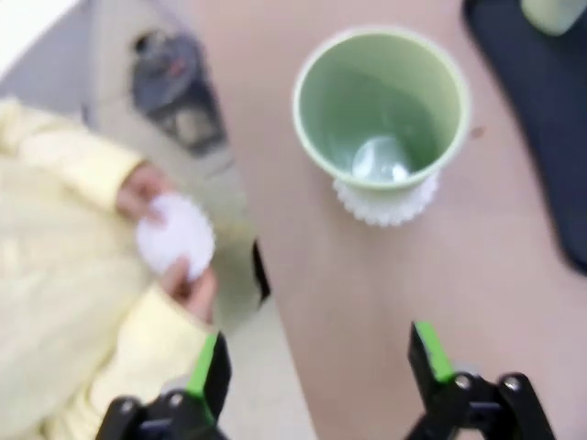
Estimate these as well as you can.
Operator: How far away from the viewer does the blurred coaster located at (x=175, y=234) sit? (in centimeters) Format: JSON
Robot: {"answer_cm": 32.1}
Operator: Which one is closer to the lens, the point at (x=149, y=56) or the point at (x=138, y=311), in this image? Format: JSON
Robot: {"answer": "point at (x=138, y=311)"}
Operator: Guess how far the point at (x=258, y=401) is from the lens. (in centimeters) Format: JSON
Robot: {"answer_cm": 116.5}
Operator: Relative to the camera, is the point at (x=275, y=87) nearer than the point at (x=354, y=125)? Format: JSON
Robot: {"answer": false}
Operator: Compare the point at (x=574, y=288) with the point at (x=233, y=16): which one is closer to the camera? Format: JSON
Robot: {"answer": "point at (x=574, y=288)"}
